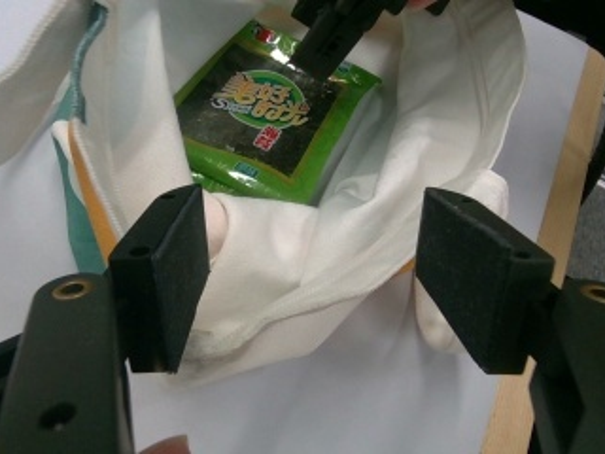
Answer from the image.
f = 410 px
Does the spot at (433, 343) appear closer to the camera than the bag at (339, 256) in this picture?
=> No
